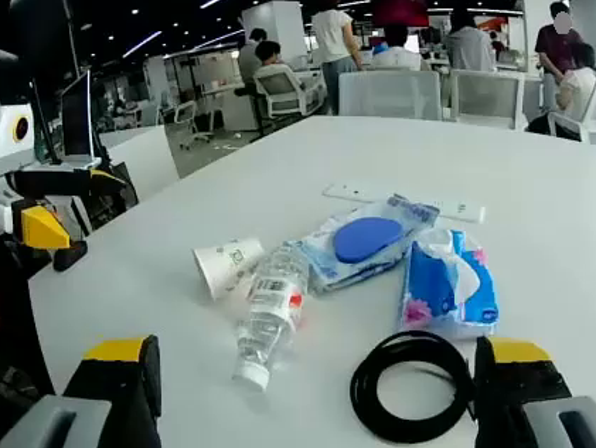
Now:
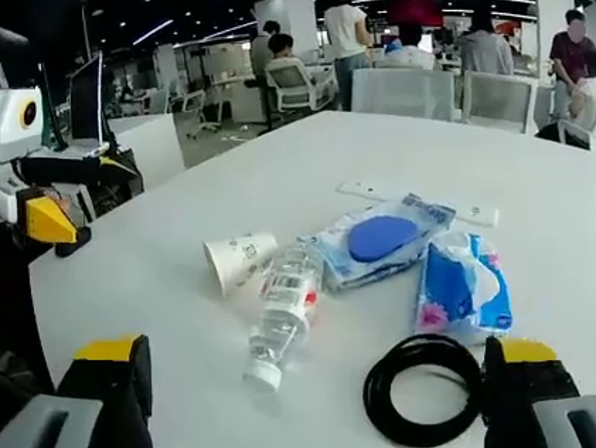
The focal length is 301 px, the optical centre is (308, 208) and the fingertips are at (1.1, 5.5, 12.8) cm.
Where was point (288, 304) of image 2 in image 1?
[272, 306]
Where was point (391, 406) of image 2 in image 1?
[378, 402]
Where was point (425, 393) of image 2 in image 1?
[412, 389]
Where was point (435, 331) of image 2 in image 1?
[419, 327]
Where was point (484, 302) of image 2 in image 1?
[467, 297]
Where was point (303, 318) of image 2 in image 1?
[288, 319]
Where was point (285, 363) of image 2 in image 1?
[272, 363]
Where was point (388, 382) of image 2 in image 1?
[374, 379]
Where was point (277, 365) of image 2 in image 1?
[264, 366]
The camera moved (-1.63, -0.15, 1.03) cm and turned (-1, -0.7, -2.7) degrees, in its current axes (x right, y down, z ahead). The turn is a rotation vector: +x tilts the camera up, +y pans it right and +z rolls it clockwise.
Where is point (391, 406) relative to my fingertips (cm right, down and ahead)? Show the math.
Match in image 1: (378, 402)
Lens distortion: too large to triangulate
Depth ≈ 21.1 cm
Right of the camera ≈ 7.1 cm
Down from the camera ≈ 17.0 cm
From the fingertips = (right, down, depth) − fingertips = (7.1, 17.0, 21.1) − (1.1, 5.5, 12.8) = (6.0, 11.5, 8.3) cm
Is that point where the fingertips would close? no
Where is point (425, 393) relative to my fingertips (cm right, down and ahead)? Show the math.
Match in image 1: (412, 389)
Lens distortion: too large to triangulate
Depth ≈ 22.0 cm
Right of the camera ≈ 10.6 cm
Down from the camera ≈ 16.8 cm
From the fingertips = (right, down, depth) − fingertips = (10.6, 16.8, 22.0) − (1.1, 5.5, 12.8) = (9.5, 11.3, 9.2) cm
Is that point where the fingertips would close? no
